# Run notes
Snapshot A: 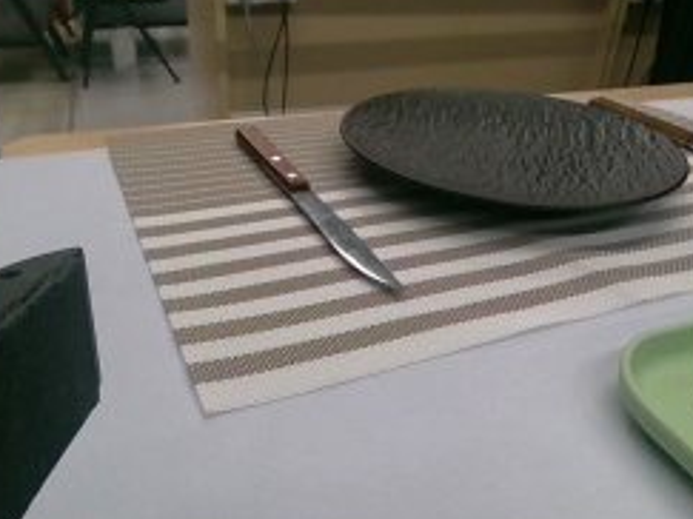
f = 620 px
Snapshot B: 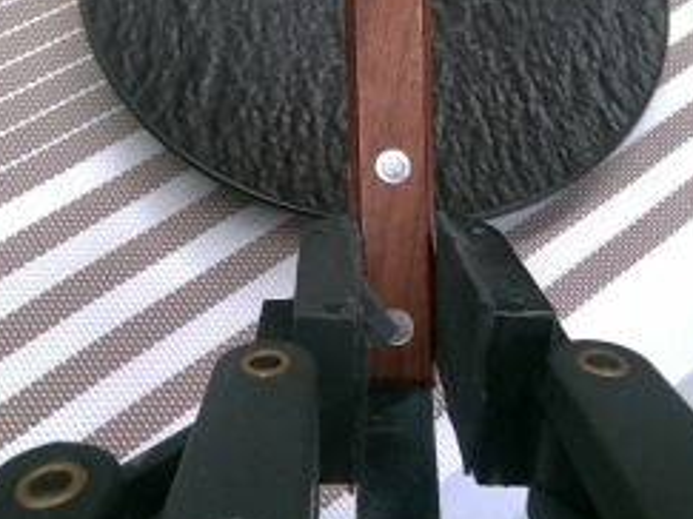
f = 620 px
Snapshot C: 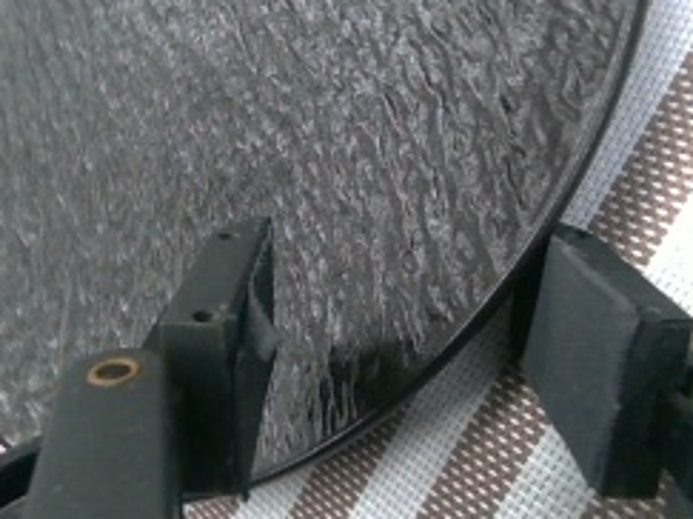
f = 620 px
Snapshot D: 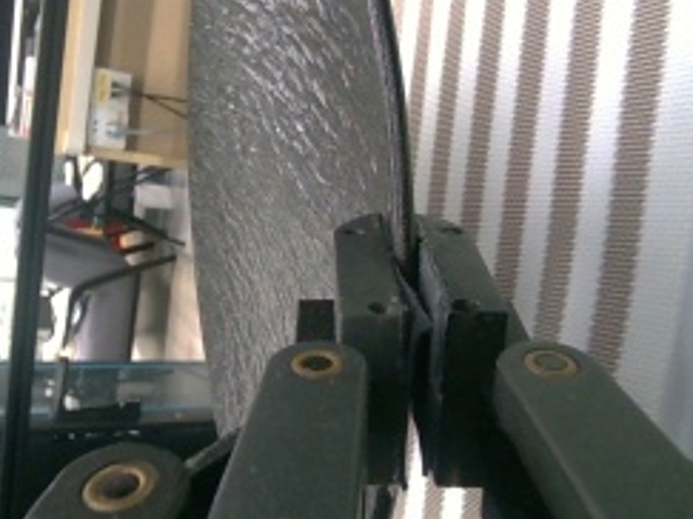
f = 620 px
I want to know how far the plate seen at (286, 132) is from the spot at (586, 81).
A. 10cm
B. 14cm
A. 10cm
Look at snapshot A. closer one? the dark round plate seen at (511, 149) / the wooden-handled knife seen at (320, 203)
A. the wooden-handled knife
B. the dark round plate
A. the wooden-handled knife
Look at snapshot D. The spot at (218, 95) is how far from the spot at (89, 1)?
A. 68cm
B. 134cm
B. 134cm
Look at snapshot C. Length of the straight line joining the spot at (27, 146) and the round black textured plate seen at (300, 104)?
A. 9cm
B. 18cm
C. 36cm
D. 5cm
A. 9cm
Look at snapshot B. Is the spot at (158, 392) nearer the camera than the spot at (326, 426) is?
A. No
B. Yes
A. No
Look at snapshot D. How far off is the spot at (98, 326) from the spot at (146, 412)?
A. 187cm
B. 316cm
A. 187cm
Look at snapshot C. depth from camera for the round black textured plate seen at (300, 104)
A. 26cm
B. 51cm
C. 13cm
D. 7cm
C. 13cm
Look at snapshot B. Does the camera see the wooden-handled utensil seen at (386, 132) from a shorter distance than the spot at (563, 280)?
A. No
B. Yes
B. Yes
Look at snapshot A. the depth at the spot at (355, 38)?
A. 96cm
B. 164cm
B. 164cm
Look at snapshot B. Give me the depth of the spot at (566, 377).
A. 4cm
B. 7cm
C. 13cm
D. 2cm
B. 7cm
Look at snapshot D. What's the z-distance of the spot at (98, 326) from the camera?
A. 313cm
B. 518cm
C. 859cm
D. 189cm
A. 313cm
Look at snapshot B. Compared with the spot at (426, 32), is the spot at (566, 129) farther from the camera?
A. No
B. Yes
B. Yes
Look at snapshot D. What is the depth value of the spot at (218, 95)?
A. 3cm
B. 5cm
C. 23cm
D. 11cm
C. 23cm
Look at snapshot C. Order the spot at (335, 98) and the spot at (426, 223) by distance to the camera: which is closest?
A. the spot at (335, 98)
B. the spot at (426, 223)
B. the spot at (426, 223)
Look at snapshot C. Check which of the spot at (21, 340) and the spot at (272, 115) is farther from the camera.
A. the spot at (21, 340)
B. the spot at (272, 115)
A. the spot at (21, 340)
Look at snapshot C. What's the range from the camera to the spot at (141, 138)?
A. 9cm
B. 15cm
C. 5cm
B. 15cm
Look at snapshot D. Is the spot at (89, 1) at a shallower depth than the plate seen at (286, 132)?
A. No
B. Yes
A. No
